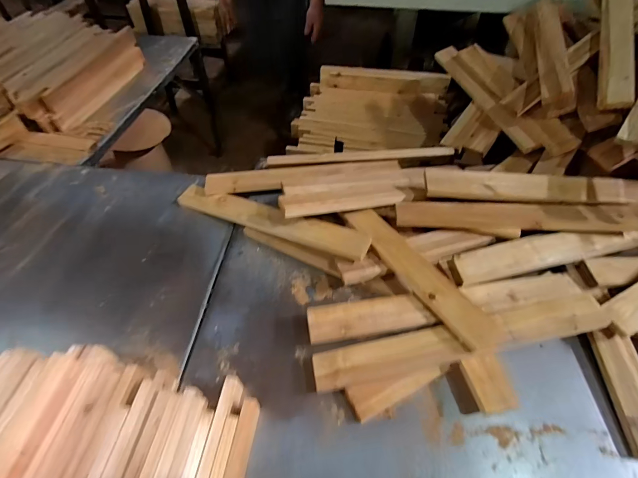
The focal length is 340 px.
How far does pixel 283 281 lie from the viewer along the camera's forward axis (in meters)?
0.733

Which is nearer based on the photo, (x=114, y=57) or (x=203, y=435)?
(x=203, y=435)

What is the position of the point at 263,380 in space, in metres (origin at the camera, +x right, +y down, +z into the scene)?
(-0.098, 0.253, 0.603)

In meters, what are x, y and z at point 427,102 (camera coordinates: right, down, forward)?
(0.435, -0.546, 1.356)

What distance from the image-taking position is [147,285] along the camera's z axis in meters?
0.734

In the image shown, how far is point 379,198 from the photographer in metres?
0.788

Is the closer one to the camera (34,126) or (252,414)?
(252,414)

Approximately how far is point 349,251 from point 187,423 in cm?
40.4

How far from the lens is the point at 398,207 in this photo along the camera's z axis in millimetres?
771

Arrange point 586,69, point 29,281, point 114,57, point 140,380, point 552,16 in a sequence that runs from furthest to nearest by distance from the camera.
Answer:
point 114,57
point 552,16
point 586,69
point 29,281
point 140,380

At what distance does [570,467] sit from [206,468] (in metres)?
0.551

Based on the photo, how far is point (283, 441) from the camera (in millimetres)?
537

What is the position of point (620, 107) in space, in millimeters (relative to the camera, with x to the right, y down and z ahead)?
(663, -290, 745)

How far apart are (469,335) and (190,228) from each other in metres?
0.644

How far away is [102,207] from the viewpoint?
0.881m

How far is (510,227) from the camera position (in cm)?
72.2

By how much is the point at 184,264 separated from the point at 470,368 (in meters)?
0.615

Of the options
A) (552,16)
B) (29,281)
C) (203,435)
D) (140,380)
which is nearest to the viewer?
(203,435)

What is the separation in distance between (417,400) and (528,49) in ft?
3.371

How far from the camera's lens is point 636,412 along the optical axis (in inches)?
21.88

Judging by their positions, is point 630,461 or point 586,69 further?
point 586,69

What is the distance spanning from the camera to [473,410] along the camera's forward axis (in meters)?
0.575

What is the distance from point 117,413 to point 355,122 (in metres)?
1.130
